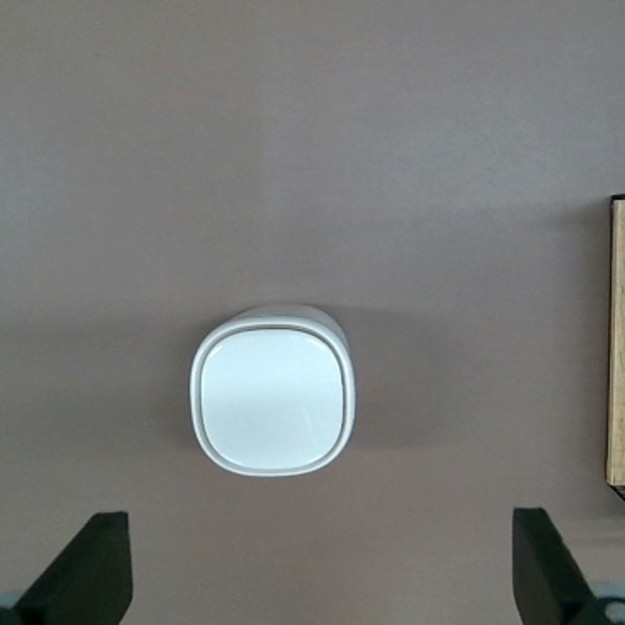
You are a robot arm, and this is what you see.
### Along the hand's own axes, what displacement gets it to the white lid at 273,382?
left 69 mm, down 72 mm, forward 357 mm

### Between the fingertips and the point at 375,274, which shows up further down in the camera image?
the fingertips

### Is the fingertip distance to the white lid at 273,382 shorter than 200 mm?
no

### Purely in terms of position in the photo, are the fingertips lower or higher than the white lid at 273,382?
lower

